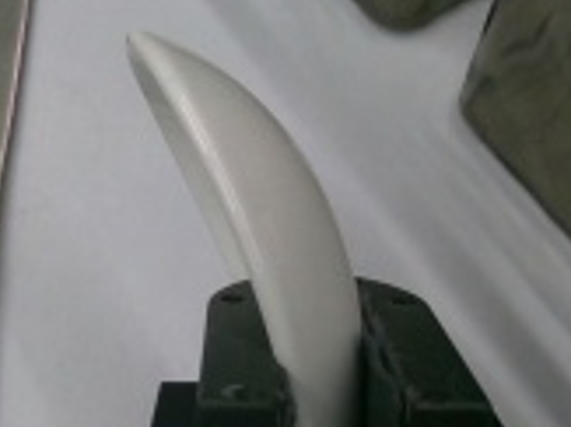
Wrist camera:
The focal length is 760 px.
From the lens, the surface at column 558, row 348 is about 15.9 centimetres away.
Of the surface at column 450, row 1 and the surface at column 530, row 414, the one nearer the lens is the surface at column 530, row 414.
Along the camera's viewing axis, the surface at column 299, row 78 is 19.0 centimetres out.
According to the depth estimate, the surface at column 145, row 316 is 16.0 centimetres from the camera.
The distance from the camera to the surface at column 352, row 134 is 18.3 centimetres.
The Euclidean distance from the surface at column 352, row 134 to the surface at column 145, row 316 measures 6.5 centimetres.
